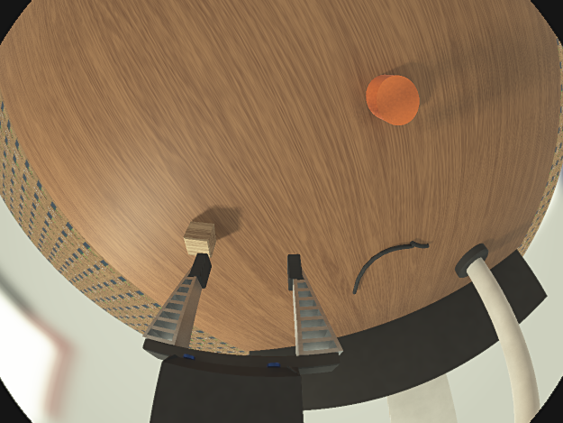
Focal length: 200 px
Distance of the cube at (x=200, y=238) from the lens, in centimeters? 19.5
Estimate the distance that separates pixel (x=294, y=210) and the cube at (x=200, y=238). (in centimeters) 10.1
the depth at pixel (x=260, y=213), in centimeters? 21.1
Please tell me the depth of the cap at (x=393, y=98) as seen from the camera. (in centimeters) 12.2
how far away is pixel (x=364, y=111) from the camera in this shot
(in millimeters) 148
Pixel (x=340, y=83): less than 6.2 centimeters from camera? No
